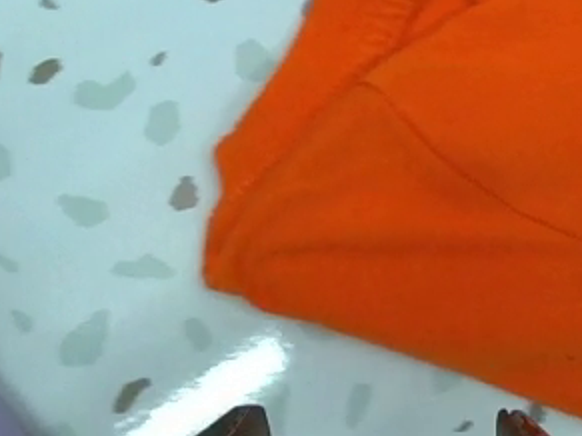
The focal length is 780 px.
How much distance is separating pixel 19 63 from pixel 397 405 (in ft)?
0.524

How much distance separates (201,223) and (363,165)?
0.179 ft

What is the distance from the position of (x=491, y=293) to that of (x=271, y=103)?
91mm

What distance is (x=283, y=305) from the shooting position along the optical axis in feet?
0.806

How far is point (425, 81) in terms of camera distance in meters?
0.242

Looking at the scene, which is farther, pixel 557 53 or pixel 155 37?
pixel 155 37

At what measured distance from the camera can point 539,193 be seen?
23.5 cm

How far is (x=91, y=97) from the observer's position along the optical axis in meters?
0.261

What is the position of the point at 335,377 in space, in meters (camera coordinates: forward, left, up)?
(0.245, -0.014, -0.050)

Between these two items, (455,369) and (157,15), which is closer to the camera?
(455,369)

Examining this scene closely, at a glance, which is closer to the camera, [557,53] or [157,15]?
[557,53]

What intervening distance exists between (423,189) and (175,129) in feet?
0.263

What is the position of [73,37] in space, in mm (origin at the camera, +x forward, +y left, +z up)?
(264, 66, 56)

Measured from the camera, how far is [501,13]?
0.799ft

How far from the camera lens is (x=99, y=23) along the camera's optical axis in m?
0.263

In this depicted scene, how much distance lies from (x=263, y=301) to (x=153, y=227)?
42 millimetres

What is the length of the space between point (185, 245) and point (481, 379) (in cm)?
10.2

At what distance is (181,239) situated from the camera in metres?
0.254

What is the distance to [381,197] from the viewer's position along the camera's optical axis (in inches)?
9.46

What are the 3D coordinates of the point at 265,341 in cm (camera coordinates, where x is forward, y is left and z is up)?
(24.9, 0.8, -3.9)

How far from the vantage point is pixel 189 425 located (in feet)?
0.818
